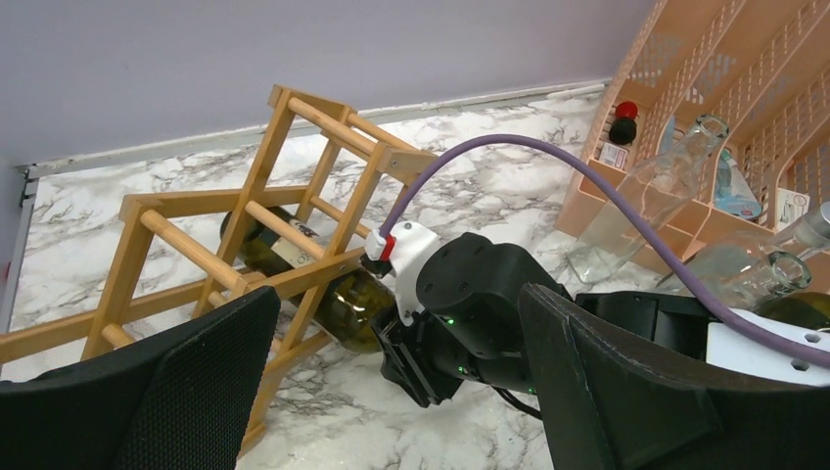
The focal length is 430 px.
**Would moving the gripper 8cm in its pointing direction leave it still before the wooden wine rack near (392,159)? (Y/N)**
Y

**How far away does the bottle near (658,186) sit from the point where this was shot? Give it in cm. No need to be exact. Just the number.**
41

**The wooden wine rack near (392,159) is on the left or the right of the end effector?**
left

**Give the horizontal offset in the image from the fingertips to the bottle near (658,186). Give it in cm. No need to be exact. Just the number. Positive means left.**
-24

